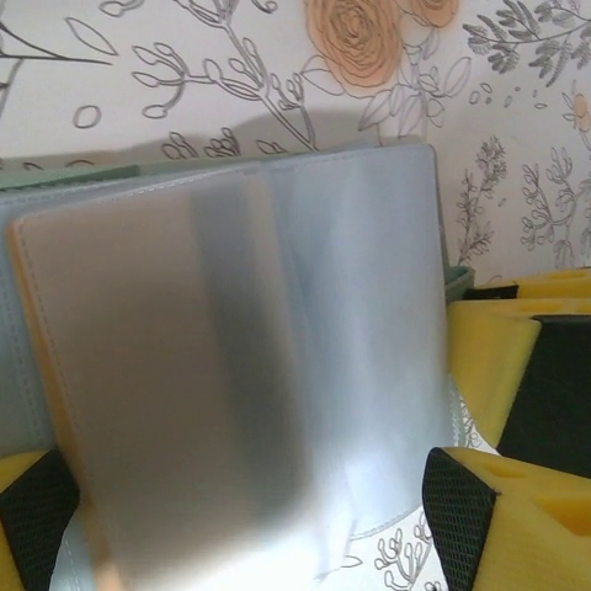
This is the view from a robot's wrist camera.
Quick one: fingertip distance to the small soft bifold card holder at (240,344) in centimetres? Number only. 2.6
